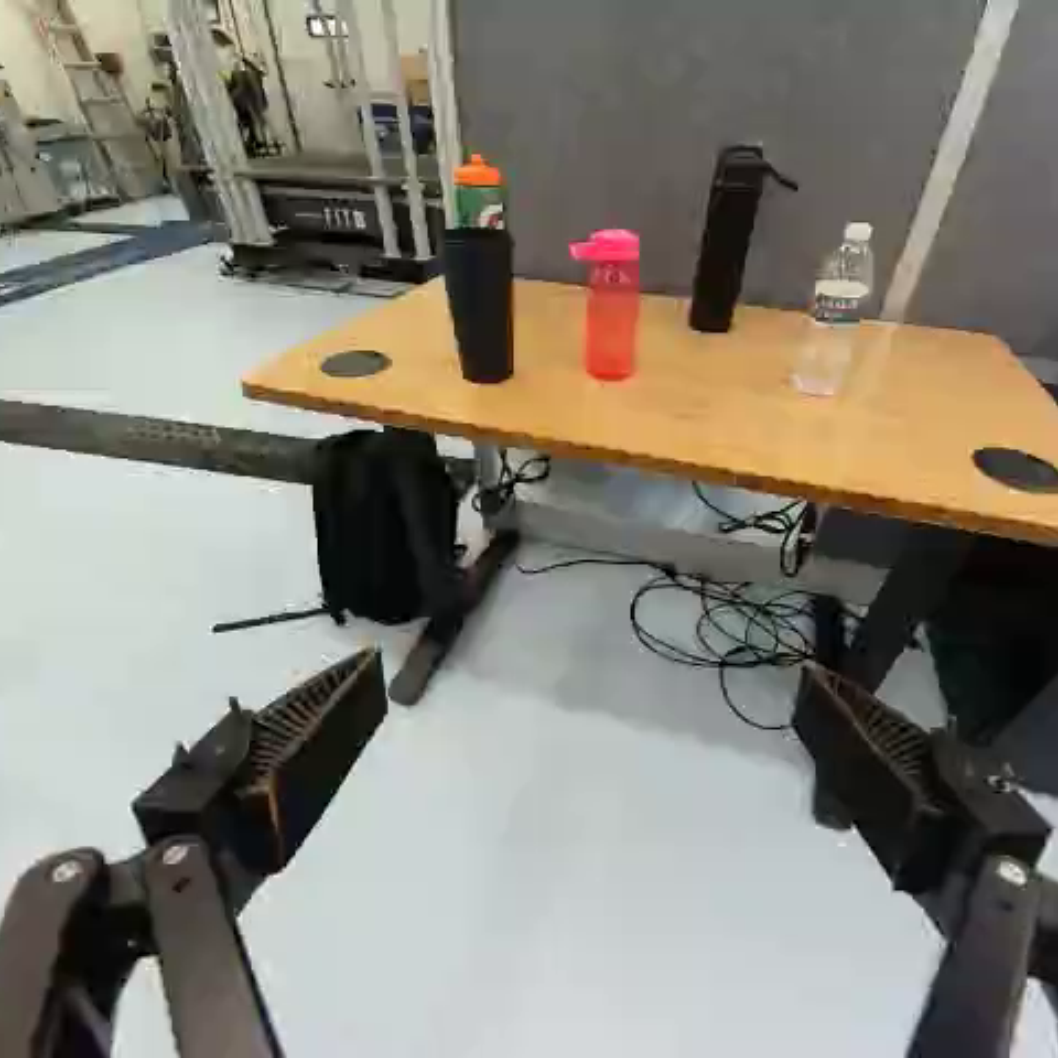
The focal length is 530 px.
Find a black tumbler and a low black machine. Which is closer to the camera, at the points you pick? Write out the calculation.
Black tumbler: pixel (477, 254), depth ≈ 58.1 cm
Low black machine: pixel (239, 803), depth ≈ 11.3 cm
Compare the depths: 11.3 < 58.1
Closer to the camera: low black machine
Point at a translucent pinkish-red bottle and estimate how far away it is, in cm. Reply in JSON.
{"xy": [609, 252], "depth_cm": 61.0}
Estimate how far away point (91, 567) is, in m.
1.42
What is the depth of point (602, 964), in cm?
78.8
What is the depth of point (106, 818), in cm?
93.1
